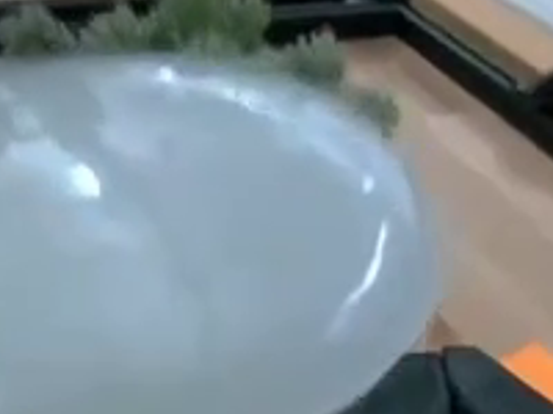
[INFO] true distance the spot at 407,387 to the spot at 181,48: 196 mm
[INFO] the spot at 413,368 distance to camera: 97 mm
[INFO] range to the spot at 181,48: 272 mm
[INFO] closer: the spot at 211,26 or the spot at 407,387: the spot at 407,387
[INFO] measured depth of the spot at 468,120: 538 mm
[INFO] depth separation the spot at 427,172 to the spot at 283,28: 132 mm
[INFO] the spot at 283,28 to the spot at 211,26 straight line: 346 mm
